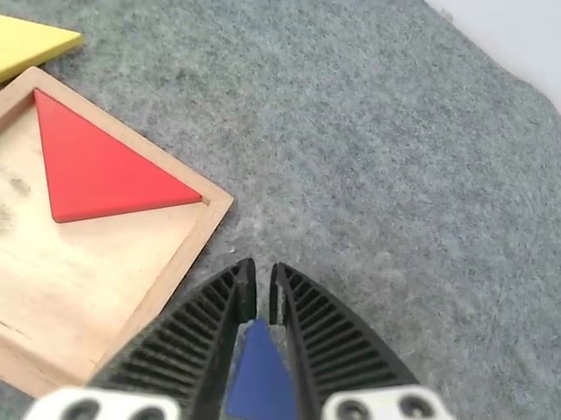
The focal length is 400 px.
Q1. What's the z-distance of the red triangle @ (97, 174) from the camera?
A1. about 191mm

Q2. the camera and the spot at pixel (138, 393) more than 40mm apart?
A2. yes

Q3. Quick one: how much further out is the spot at pixel (456, 232) than the spot at pixel (121, 373)?
A3. about 180mm

Q4. Compared to the spot at pixel (111, 323), how much farther from the lens is the spot at pixel (468, 326)?
A4. about 61mm

Q5. Please report the distance between the lens and the spot at pixel (313, 97).
A5. about 259mm

